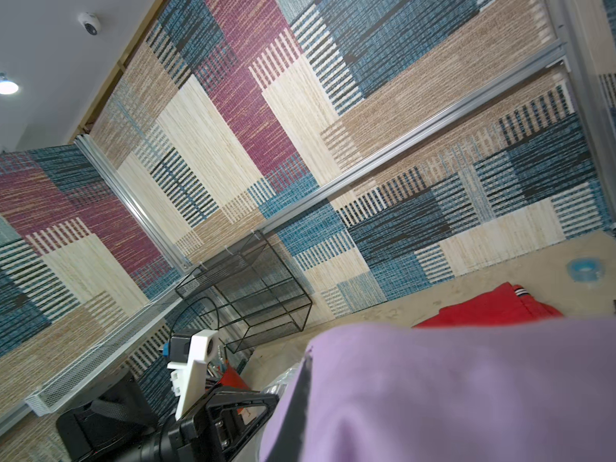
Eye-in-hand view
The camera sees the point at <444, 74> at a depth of 0.541 metres.
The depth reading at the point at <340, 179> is 0.677 metres.
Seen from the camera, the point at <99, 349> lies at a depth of 0.734 metres.
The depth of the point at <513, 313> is 0.475 metres.
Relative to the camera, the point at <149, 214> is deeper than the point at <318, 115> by 0.344 metres.
